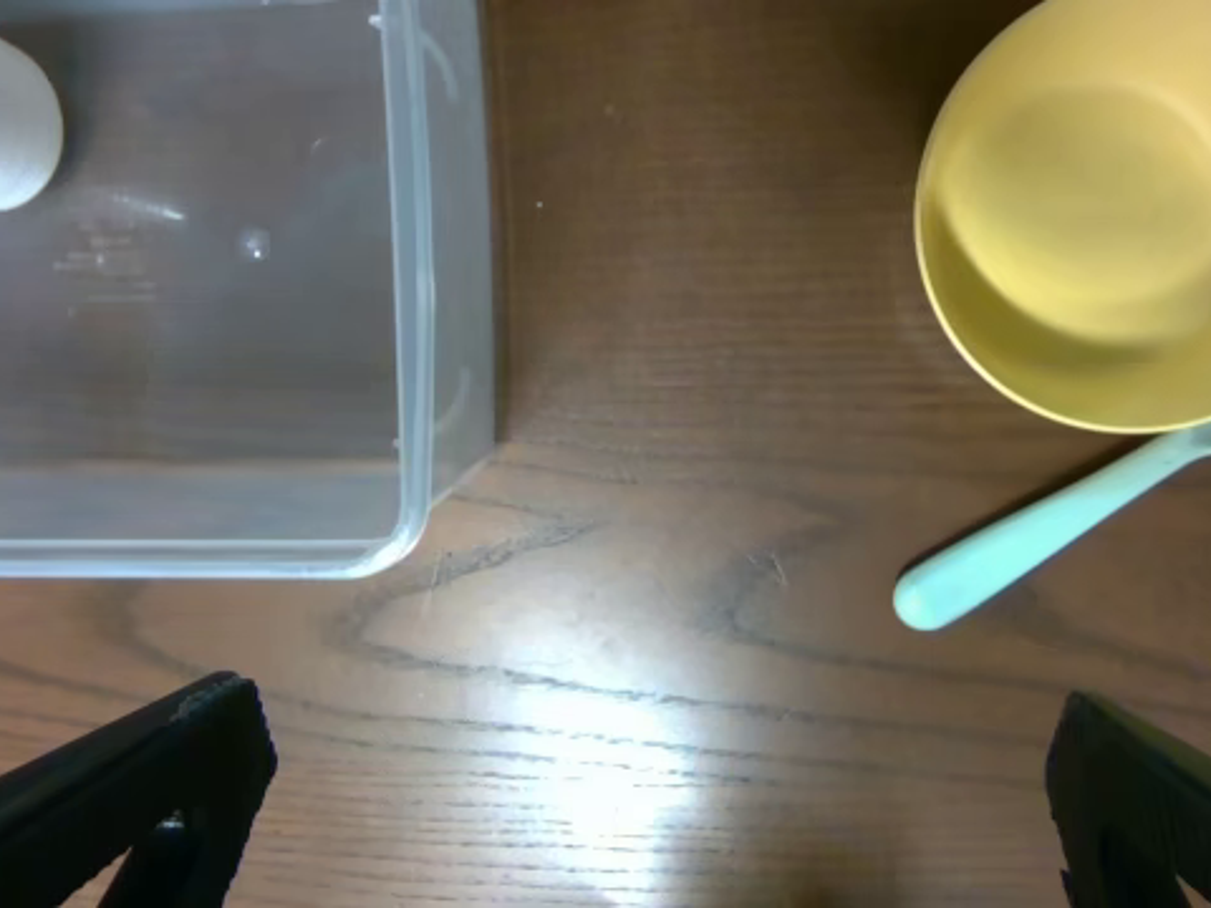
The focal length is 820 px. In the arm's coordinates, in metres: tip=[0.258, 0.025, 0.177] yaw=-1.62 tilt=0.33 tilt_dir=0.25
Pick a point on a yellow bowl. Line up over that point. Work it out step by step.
Yellow bowl: pixel (1161, 203)
Where the gripper would land: (705, 492)
Gap right in the image ≈ 0.140 m
Gap up in the image ≈ 0.094 m
Image right, in the arm's axes = (cos(yaw), sin(yaw)) = (cos(-1.62), sin(-1.62)) = (-0.049, -0.999)
Image up, in the arm's axes = (-sin(yaw), cos(yaw)) = (0.999, -0.049)
Move = gap right × image right + gap up × image up = 0.140 × (-0.049, -0.999) + 0.094 × (0.999, -0.049) = (0.087, -0.144) m
Target = tip + move = (0.258, 0.025) + (0.087, -0.144) = (0.345, -0.119) m
Length of the move = √(0.087² + (-0.144)²) = 0.168 m
Already lined up (within 0.02 m)? 0.168 ≥ 0.02, so no
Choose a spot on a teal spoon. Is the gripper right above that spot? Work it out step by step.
Teal spoon: pixel (1106, 493)
Where the gripper would land: (705, 492)
Gap right in the image ≈ 0.129 m
Gap up in the image ≈ 0.003 m
Image right, in the arm's axes = (cos(yaw), sin(yaw)) = (cos(-1.62), sin(-1.62)) = (-0.049, -0.999)
Image up, in the arm's axes = (-sin(yaw), cos(yaw)) = (0.999, -0.049)
Move = gap right × image right + gap up × image up = 0.129 × (-0.049, -0.999) + 0.003 × (0.999, -0.049) = (-0.003, -0.129) m
Target = tip + move = (0.258, 0.025) + (-0.003, -0.129) = (0.255, -0.104) m
Length of the move = √((-0.003)² + (-0.129)²) = 0.129 m
Lined up (within 0.02 m)? 0.129 ≥ 0.02, so no
